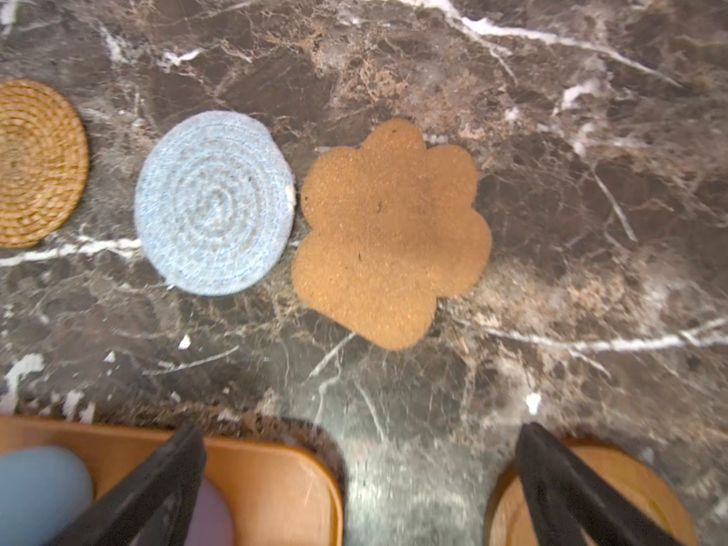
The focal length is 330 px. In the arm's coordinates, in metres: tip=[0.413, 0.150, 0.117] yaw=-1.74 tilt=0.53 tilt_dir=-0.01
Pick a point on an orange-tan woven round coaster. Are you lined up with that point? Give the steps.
Orange-tan woven round coaster: at (16, 144)
Spot straight below the gripper: (370, 355)
Error right in the image ≈ -0.238 m
Error up in the image ≈ 0.131 m
Image right, in the arm's axes = (cos(yaw), sin(yaw)) = (cos(-1.74), sin(-1.74)) = (-0.168, -0.986)
Image up, in the arm's axes = (-sin(yaw), cos(yaw)) = (0.986, -0.168)
Move = error right · image right + error up · image up = -0.238 · (-0.168, -0.986) + 0.131 · (0.986, -0.168) = (0.169, 0.213) m
Goal = tip + move = (0.413, 0.150) + (0.169, 0.213) = (0.582, 0.363) m
Length of the move = √(0.169² + 0.213²) = 0.272 m
Lined up (within 0.02 m)? 0.272 ≥ 0.02, so no
